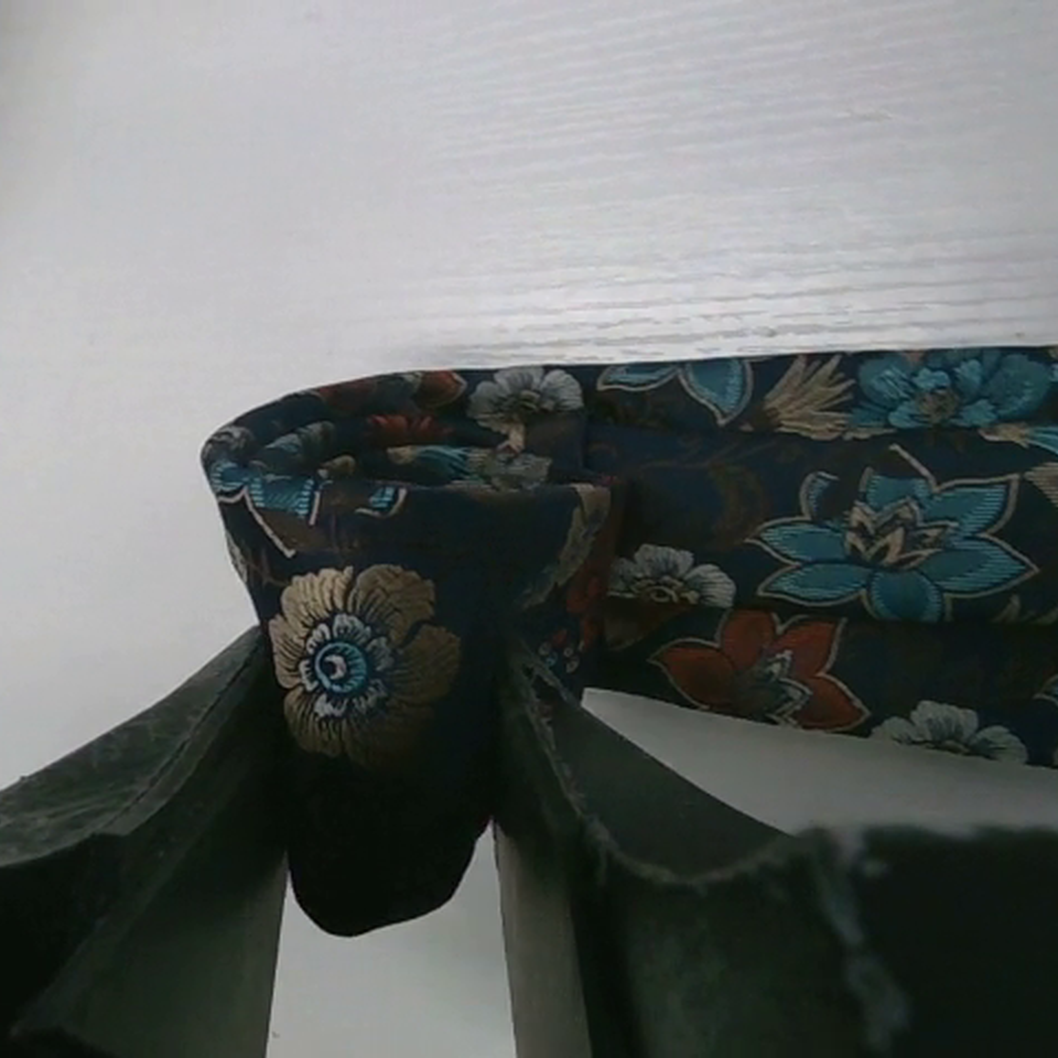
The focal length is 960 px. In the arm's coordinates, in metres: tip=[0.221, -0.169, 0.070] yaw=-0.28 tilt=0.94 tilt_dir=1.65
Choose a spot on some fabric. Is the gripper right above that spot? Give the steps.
Fabric: pixel (981, 552)
Spot straight below the gripper: (520, 610)
Offset right in the image ≈ 0.084 m
Offset up in the image ≈ 0.015 m
Image right, in the arm's axes = (cos(yaw), sin(yaw)) = (cos(-0.28), sin(-0.28)) = (0.961, -0.276)
Image up, in the arm's axes = (-sin(yaw), cos(yaw)) = (0.276, 0.961)
Move = offset right × image right + offset up × image up = 0.084 × (0.961, -0.276) + 0.015 × (0.276, 0.961) = (0.085, -0.009) m
New position = tip + move = (0.221, -0.169) + (0.085, -0.009) = (0.306, -0.178) m
Length of the move = √(0.085² + (-0.009)²) = 0.085 m
Lined up (within 0.02 m)? 0.085 ≥ 0.02, so no
